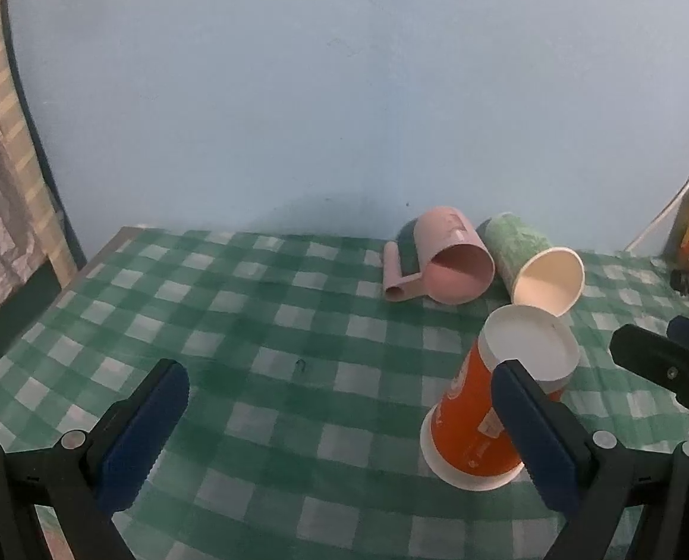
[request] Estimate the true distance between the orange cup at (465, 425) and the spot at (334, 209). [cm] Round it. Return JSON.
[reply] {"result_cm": 32}
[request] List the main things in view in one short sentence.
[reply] A pink mug, a green and white cup, and an upside-down orange and white cup are on a checkered tablecloth by a blue wall, with black gripper fingers in front.
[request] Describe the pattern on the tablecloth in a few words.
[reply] Green and white checks
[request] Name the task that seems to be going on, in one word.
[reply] Grasping
